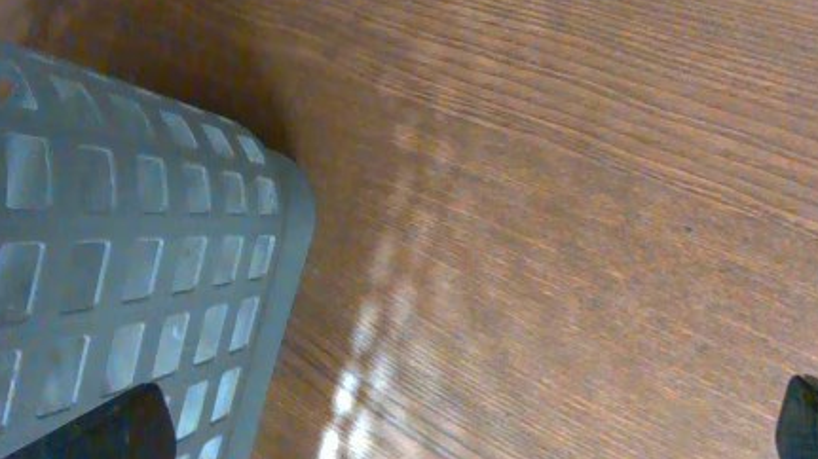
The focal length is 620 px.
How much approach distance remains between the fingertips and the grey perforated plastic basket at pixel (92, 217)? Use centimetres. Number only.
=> 11
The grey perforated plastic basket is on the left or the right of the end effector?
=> left
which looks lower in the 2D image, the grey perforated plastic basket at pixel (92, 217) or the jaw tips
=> the jaw tips
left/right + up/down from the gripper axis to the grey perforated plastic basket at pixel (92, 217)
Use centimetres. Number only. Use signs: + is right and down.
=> -13, 2
